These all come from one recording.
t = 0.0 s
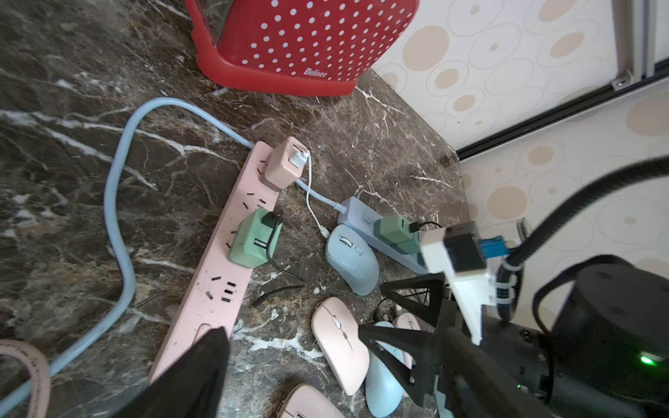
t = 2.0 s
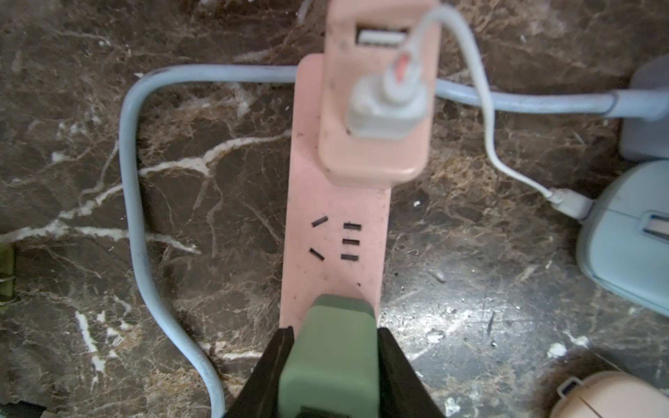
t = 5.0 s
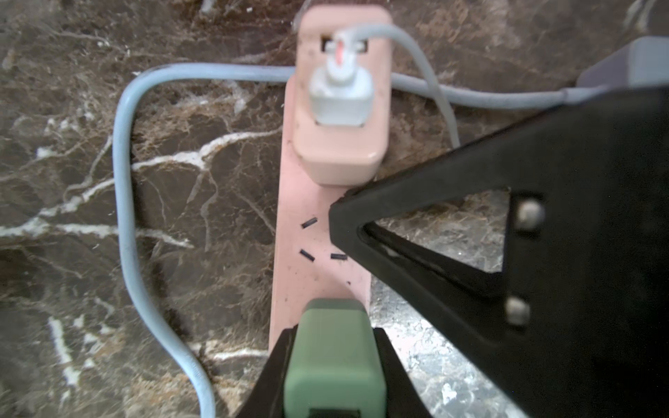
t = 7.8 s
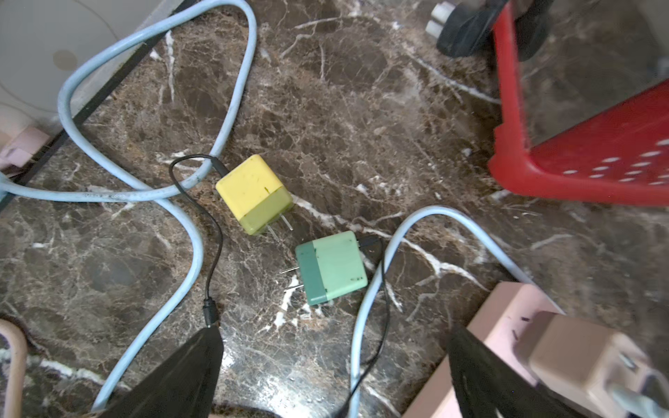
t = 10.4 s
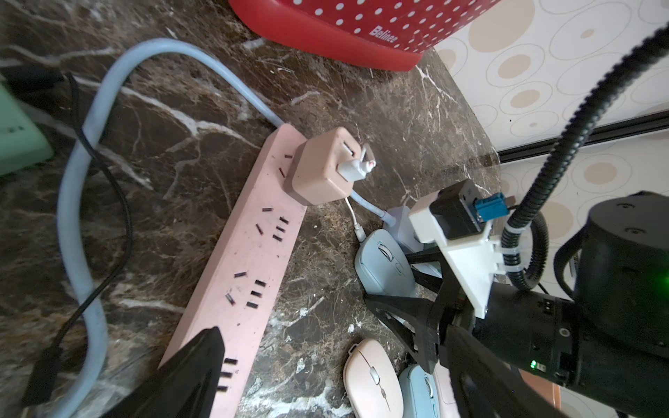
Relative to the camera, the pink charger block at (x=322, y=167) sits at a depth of 143 mm.
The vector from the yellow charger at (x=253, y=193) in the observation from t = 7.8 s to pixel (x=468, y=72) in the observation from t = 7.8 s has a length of 235 mm.
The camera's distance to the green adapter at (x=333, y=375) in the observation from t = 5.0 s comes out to 57 mm.
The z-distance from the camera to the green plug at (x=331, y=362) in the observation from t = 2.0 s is 62 mm.
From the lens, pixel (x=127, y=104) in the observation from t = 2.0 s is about 123 mm away.
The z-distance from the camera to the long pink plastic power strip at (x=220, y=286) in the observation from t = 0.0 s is 205 mm.
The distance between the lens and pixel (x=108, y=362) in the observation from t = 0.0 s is 170 mm.
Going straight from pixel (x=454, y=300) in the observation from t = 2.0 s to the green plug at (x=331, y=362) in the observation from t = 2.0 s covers 94 mm.
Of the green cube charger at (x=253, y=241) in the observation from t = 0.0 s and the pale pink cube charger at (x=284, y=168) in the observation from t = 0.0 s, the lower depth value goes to the green cube charger.
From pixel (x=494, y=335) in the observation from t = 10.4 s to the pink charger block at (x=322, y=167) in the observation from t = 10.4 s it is 178 mm.
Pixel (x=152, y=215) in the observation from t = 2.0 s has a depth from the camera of 137 mm.
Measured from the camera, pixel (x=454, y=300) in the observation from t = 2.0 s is 127 mm away.
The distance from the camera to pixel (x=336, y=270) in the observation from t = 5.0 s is 102 mm.
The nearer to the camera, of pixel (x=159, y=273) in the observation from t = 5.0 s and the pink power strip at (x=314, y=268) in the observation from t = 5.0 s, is the pink power strip at (x=314, y=268) in the observation from t = 5.0 s.
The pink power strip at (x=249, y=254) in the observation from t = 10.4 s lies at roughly 148 mm from the camera.
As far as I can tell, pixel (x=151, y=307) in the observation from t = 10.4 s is 135 mm from the camera.
